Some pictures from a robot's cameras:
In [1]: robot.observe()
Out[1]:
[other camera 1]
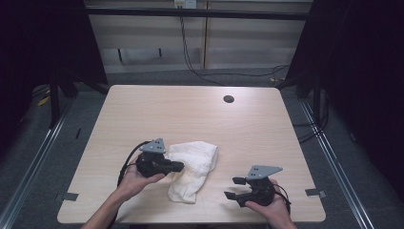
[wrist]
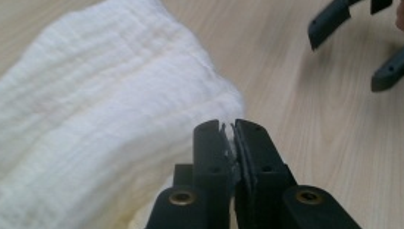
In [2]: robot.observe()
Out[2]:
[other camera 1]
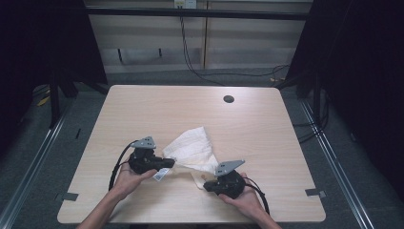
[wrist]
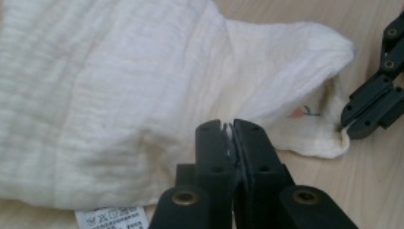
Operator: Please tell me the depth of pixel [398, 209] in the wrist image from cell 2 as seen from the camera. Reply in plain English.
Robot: As far as I can tell, pixel [398, 209] in the wrist image from cell 2 is 19.2 cm from the camera.
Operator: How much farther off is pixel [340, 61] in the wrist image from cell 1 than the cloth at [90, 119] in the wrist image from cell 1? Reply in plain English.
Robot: Relative to the camera, pixel [340, 61] in the wrist image from cell 1 is deeper than the cloth at [90, 119] in the wrist image from cell 1 by 12.8 cm.
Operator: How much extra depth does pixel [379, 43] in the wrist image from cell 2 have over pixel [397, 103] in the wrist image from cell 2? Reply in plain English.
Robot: Taking pixel [397, 103] in the wrist image from cell 2 as the reference, pixel [379, 43] in the wrist image from cell 2 is farther away by 11.6 cm.
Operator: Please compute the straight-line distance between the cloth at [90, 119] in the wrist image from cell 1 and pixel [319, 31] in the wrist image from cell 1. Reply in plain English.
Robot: distance from the cloth at [90, 119] in the wrist image from cell 1 to pixel [319, 31] in the wrist image from cell 1 is roughly 17.8 cm
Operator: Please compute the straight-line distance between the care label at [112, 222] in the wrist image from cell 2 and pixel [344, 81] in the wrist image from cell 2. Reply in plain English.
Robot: Taking depth into account, the care label at [112, 222] in the wrist image from cell 2 and pixel [344, 81] in the wrist image from cell 2 are 20.5 cm apart.
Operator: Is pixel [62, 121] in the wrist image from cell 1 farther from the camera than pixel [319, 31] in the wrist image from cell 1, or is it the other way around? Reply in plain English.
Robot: Measured from the camera, the farther of pixel [62, 121] in the wrist image from cell 1 and pixel [319, 31] in the wrist image from cell 1 is pixel [319, 31] in the wrist image from cell 1.
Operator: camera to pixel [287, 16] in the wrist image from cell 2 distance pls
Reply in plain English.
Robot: Looking through the camera, pixel [287, 16] in the wrist image from cell 2 is about 28.9 cm away.
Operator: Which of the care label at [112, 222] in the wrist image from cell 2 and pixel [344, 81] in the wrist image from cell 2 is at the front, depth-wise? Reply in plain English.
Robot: Weighing the care label at [112, 222] in the wrist image from cell 2 against pixel [344, 81] in the wrist image from cell 2 for camera distance, the nearer is the care label at [112, 222] in the wrist image from cell 2.
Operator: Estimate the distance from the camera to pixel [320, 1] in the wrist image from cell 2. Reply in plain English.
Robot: Measured from the camera, pixel [320, 1] in the wrist image from cell 2 is 32.6 cm away.
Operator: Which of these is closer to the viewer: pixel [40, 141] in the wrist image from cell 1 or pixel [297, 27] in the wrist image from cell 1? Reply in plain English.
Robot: Pixel [40, 141] in the wrist image from cell 1 and pixel [297, 27] in the wrist image from cell 1 differ in depth, and the closer of them is pixel [40, 141] in the wrist image from cell 1.
